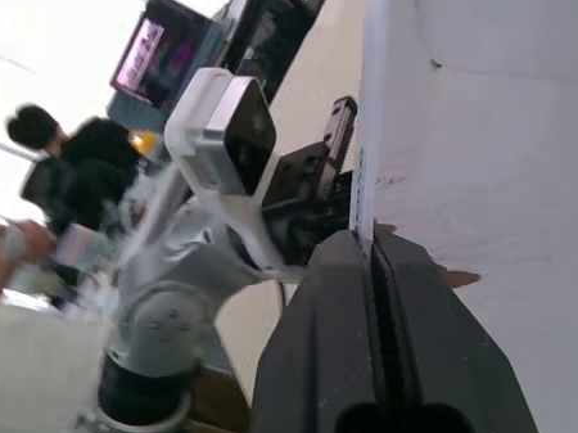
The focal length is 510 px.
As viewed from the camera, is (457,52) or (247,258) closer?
(457,52)

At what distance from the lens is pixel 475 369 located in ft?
0.204

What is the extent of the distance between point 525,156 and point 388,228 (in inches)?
1.51

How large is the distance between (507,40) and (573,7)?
0.021 m

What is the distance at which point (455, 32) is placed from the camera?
12.1 cm

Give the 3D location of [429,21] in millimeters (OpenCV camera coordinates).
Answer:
(35, -48, 122)

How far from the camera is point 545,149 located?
0.390 feet

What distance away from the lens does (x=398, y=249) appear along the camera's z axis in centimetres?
8.1

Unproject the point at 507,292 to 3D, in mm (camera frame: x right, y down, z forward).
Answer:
(51, 18, 116)

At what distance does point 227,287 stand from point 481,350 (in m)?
0.246

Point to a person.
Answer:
[54, 152]

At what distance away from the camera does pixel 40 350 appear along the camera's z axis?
1.017 meters

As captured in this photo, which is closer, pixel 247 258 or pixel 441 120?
pixel 441 120

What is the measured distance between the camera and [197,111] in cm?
21.5

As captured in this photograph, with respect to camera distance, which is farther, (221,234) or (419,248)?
(221,234)

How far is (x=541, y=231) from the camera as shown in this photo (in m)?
0.119

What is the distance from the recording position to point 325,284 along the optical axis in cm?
7.7

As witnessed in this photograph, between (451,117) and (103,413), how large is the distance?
0.301 metres
